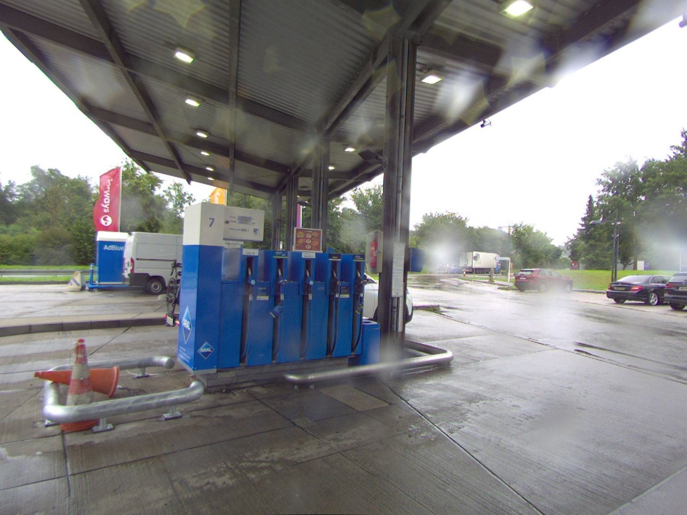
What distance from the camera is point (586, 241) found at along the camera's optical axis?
4749 centimetres

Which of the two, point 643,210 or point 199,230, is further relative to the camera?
point 643,210

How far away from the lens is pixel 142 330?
800 cm

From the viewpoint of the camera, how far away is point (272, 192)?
76.6 ft

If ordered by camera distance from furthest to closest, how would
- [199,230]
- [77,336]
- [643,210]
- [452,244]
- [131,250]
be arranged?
[452,244] > [643,210] > [131,250] > [77,336] > [199,230]

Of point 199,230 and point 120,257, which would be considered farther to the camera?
point 120,257

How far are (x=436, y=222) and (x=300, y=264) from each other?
72.8 meters

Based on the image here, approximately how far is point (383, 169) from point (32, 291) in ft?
49.5

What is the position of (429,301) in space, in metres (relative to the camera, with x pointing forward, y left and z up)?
(14.05, -2.80, -1.41)

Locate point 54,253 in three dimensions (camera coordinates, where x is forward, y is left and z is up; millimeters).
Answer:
(36052, 25512, 335)

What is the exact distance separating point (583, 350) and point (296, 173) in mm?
13062

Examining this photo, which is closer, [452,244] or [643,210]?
[643,210]

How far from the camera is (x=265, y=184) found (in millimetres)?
23090

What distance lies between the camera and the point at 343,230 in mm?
60075

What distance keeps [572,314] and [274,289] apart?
1111 cm

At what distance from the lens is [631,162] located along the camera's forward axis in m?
50.9

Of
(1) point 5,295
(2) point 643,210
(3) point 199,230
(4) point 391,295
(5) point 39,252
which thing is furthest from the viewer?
(2) point 643,210

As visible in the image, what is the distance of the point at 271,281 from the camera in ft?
16.4

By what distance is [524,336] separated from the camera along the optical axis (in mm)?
8642

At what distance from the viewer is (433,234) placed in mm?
75557

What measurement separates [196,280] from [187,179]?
71.4ft

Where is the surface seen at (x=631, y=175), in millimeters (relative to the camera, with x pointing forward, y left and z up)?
(49248, -32201, 8809)

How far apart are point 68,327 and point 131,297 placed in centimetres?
668
